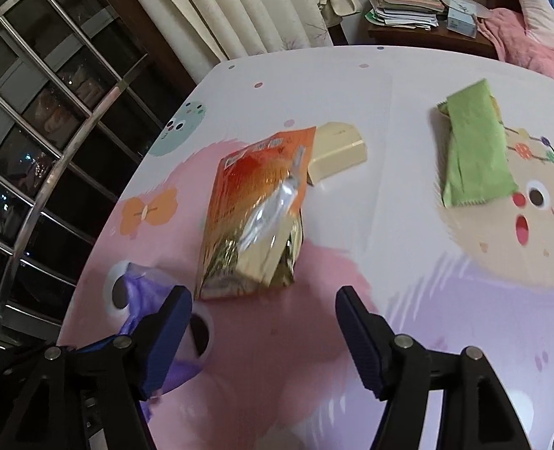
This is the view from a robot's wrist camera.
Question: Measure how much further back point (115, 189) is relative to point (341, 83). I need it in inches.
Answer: With point (341, 83) set to zero depth, point (115, 189) sits at 11.2 inches.

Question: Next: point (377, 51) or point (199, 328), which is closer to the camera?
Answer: Depth-wise, of point (377, 51) and point (199, 328), the nearer is point (199, 328).

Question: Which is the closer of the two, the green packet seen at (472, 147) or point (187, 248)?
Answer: Looking at the green packet seen at (472, 147) and point (187, 248), the camera sits closer to the green packet seen at (472, 147).

